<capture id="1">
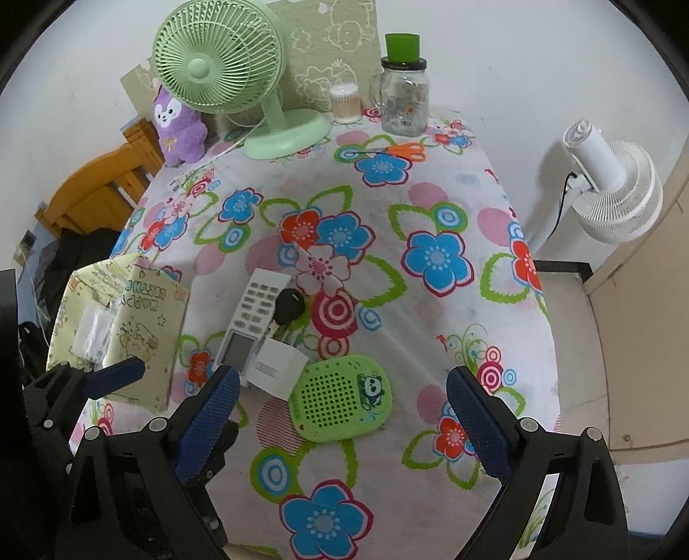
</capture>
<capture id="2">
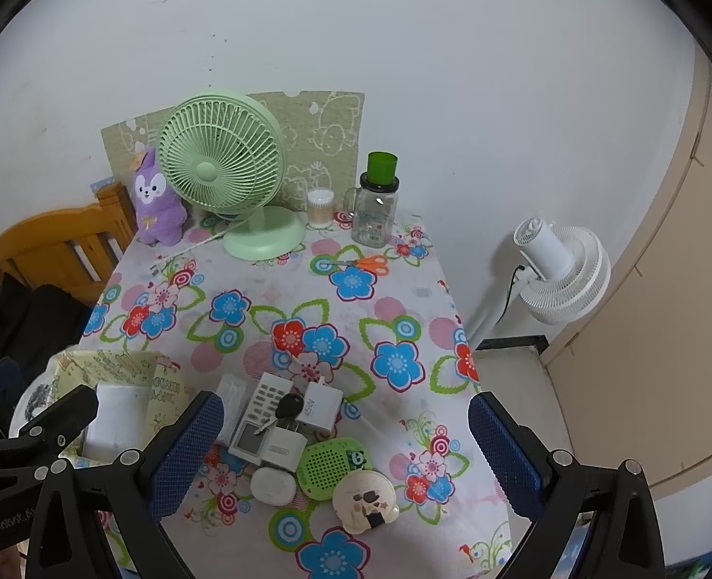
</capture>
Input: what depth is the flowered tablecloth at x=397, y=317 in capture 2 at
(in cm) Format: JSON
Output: {"result_cm": 48.1}
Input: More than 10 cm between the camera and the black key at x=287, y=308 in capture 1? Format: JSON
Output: {"result": true}
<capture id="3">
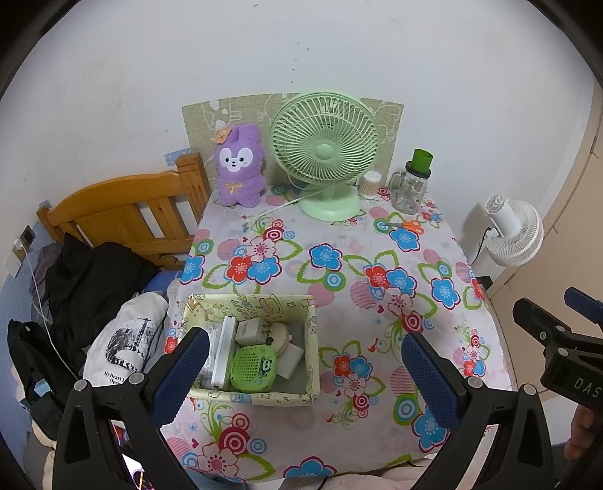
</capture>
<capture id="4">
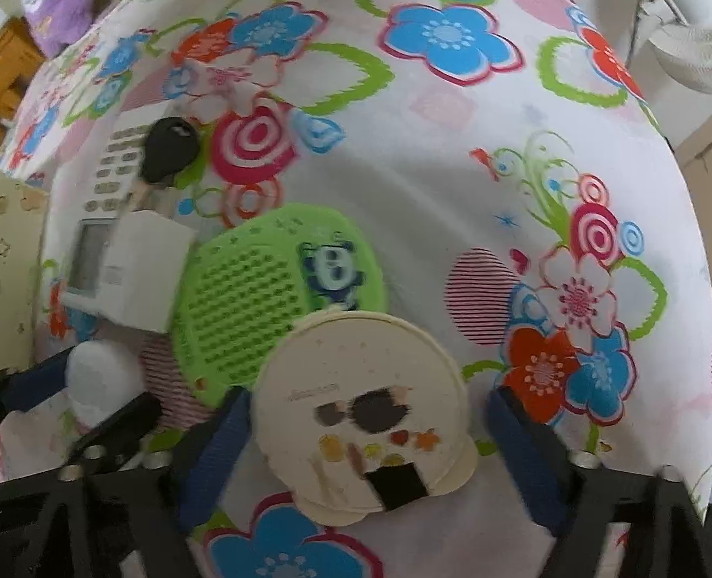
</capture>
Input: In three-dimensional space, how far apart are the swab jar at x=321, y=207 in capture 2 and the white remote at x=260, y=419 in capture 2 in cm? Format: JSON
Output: {"result_cm": 42.5}
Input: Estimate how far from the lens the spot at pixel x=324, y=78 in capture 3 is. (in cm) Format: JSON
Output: {"result_cm": 43.9}
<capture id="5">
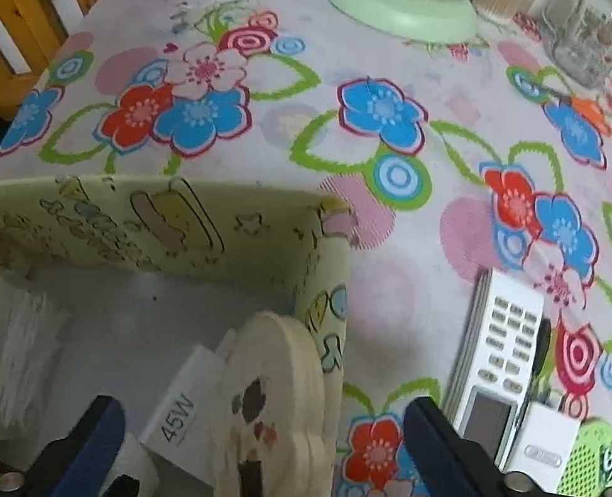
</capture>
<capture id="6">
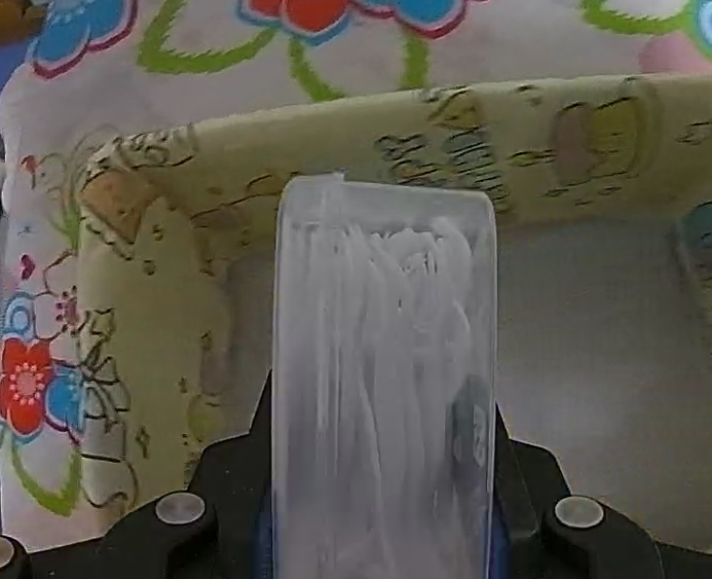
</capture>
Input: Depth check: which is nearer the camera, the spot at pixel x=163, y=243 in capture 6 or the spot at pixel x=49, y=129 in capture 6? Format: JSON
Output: {"result": "spot at pixel x=163, y=243 in capture 6"}
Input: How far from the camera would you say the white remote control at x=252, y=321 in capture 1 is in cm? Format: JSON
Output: {"result_cm": 25.3}
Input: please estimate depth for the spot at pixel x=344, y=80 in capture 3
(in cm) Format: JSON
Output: {"result_cm": 44.3}
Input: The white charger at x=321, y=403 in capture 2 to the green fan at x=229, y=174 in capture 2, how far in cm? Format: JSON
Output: {"result_cm": 33.7}
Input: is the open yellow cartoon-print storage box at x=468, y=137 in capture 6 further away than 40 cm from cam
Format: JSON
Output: {"result": false}
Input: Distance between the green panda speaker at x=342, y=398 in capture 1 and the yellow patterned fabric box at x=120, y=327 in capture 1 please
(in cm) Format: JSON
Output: {"result_cm": 22.2}
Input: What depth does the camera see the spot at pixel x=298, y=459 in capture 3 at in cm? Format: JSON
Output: {"result_cm": 26.4}
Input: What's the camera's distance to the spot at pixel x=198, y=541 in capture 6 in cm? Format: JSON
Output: {"result_cm": 7.7}
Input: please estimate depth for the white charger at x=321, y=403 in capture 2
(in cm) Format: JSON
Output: {"result_cm": 34.7}
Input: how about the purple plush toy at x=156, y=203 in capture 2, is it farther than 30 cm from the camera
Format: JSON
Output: {"result": true}
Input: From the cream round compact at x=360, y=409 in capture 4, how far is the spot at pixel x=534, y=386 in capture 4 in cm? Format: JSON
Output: {"result_cm": 6.7}
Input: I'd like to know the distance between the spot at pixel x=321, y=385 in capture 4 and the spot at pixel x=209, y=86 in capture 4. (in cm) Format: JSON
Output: {"result_cm": 18.2}
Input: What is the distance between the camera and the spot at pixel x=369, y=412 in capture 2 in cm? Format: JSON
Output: {"result_cm": 36.8}
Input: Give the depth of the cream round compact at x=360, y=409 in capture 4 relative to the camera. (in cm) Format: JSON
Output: {"result_cm": 10.5}
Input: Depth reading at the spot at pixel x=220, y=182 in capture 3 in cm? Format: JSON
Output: {"result_cm": 56.8}
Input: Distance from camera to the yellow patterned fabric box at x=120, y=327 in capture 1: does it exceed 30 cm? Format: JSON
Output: {"result": false}
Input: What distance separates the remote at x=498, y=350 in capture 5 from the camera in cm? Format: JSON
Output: {"result_cm": 20.0}
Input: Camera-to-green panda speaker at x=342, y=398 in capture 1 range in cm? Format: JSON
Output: {"result_cm": 22.0}
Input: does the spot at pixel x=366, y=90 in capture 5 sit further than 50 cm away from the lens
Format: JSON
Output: {"result": false}
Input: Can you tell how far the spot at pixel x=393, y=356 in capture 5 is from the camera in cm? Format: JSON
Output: {"result_cm": 21.3}
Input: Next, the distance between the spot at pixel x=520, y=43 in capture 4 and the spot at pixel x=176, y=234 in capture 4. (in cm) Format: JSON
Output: {"result_cm": 21.0}
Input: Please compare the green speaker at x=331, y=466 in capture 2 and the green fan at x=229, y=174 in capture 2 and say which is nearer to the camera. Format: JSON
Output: {"result": "green speaker"}
